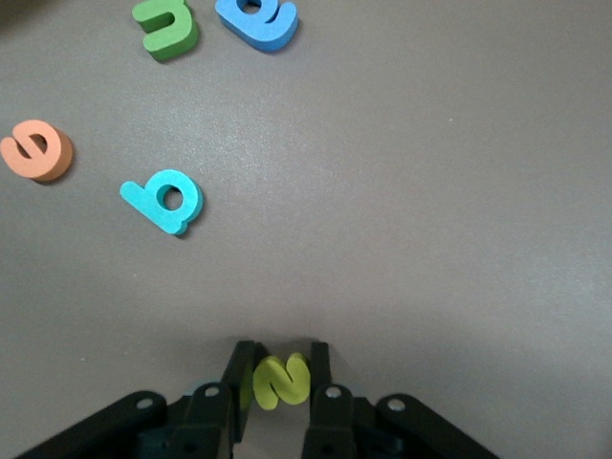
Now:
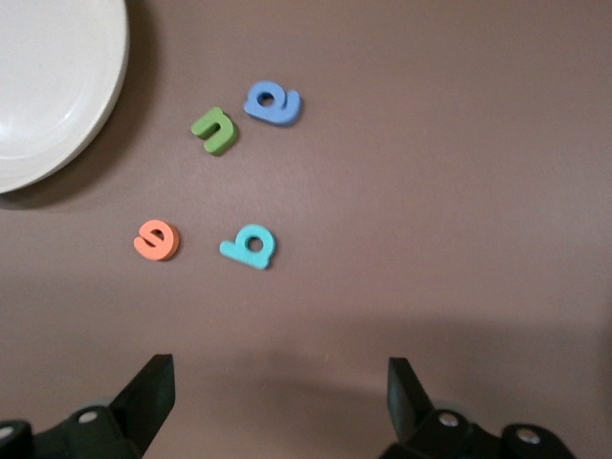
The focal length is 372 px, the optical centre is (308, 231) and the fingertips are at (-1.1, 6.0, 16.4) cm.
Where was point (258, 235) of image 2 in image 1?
[180, 187]
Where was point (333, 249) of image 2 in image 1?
[278, 237]
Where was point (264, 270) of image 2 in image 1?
[175, 237]
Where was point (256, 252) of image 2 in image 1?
[171, 211]
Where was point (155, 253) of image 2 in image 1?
[28, 168]
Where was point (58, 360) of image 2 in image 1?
out of view
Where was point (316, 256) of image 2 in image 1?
[251, 240]
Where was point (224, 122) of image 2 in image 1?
[181, 16]
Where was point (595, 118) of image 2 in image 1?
out of view
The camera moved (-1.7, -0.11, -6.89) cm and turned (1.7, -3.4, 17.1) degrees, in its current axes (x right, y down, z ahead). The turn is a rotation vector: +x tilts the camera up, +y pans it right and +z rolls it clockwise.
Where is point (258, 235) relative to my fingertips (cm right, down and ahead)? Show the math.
In image 1: (180, 187)
Lens distortion: small
Without the rotation = (180, 187) rotated by (-1.7, 3.4, -17.1) degrees = (199, 234)
Disparity in x = 199 - 258 = -59 px
Pixels from centre = 199 - 308 = -109 px
Depth = (focal length * move right - pixels from centre * move ahead) / disparity = (372 * (-1.7) - (-109) * (-6.89)) / (-59) = (-632.4 - 751.01) / (-59) = -1383.41 / (-59) = 23.4 cm
Right of the camera = (x - centre x) * depth / focal length = (258 - 308) * 23.4 / 372 = -3.1 cm
Down from the camera = (y - centre y) * depth / focal length = (235 - 231) * 23.4 / 372 = 0.3 cm
From the fingertips = (right, down, depth) - fingertips = (-3.1, 0.3, 23.4) - (-1.1, 6.0, 16.4) = (-2.0, -5.7, 7.0) cm
Between the fingers? no
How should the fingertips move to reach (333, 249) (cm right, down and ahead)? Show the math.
In image 1: (278, 237)
Lens distortion: small
Without the rotation = (278, 237) rotated by (-1.7, 3.4, -17.1) degrees = (305, 253)
Disparity in x = 305 - 333 = -28 px
Pixels from centre = 305 - 308 = -3 px
Depth = (focal length * move right - pixels from centre * move ahead) / disparity = (372 * (-1.7) - (-3) * (-6.89)) / (-28) = (-632.4 - 20.67) / (-28) = -653.07 / (-28) = 23.3 cm
Right of the camera = (x - centre x) * depth / focal length = (333 - 308) * 23.3 / 372 = 1.6 cm
Down from the camera = (y - centre y) * depth / focal length = (249 - 231) * 23.3 / 372 = 1.1 cm
From the fingertips = (right, down, depth) - fingertips = (1.6, 1.1, 23.3) - (-1.1, 6.0, 16.4) = (2.7, -4.9, 6.9) cm
Between the fingers? no
